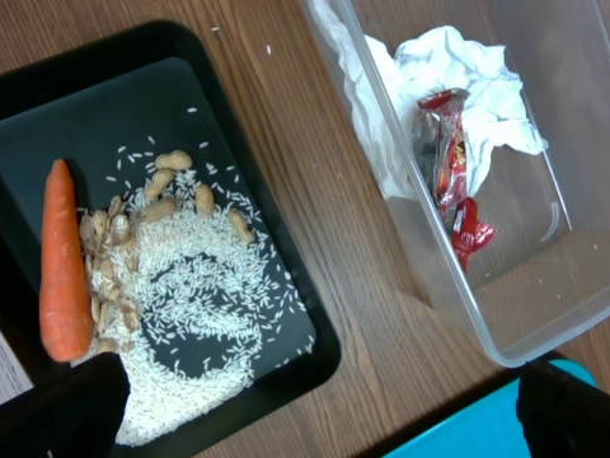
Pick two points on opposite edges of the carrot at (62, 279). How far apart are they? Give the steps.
Actual span ≈ 13.1 cm
Endpoints: (52, 166), (70, 360)
Span in pixels = √((70 − 52)² + (360 − 166)²) = 195 px
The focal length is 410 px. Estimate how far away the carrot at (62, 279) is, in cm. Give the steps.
Distance from the camera = focal length × actual span / span in pixels = 410 × 13.1 / 195 = 27.5 cm
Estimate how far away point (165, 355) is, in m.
0.31
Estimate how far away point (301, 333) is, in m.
0.33
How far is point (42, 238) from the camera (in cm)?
27.2
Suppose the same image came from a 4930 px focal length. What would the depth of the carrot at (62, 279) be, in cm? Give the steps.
Distance from the camera = focal length × actual span / span in pixels = 4930 × 13.1 / 195 = 331.2 cm
